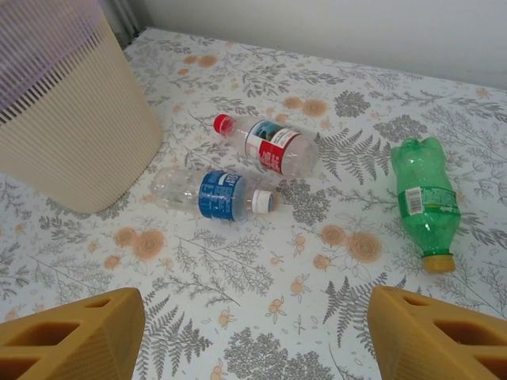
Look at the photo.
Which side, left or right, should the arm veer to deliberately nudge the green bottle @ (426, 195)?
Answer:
right
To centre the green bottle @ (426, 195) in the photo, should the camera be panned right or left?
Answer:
right
